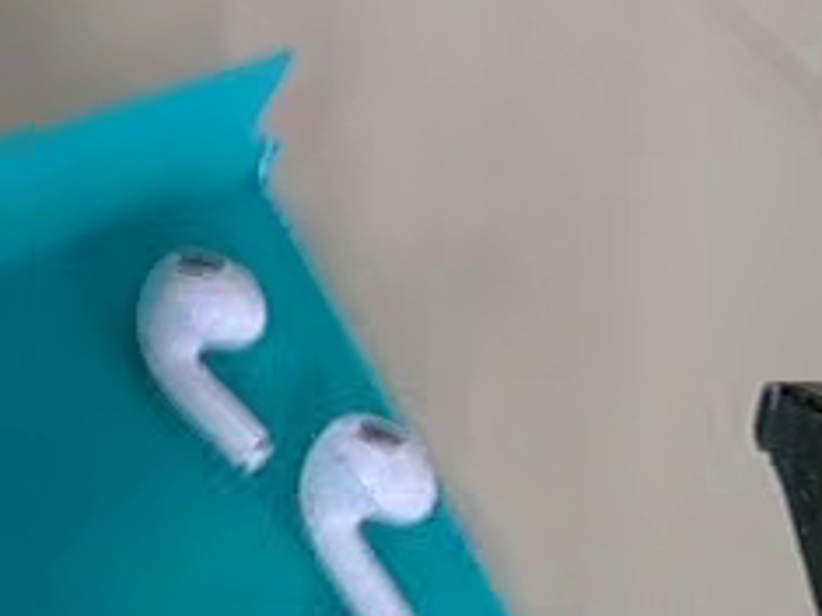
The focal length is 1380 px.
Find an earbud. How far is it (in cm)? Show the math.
Pixel: (201, 299)
Opposite edges: (197, 249), (206, 434)
Span in pixels = sqrt((206 - 197)^2 + (434 - 249)^2) = 185 px
Real span: about 2.8 cm
Distance from the camera = focal length * real span / span in pixels = 1380 * 2.8 / 185 = 20.9 cm
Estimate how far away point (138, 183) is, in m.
0.21
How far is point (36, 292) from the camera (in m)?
0.21
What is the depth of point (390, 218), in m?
0.23
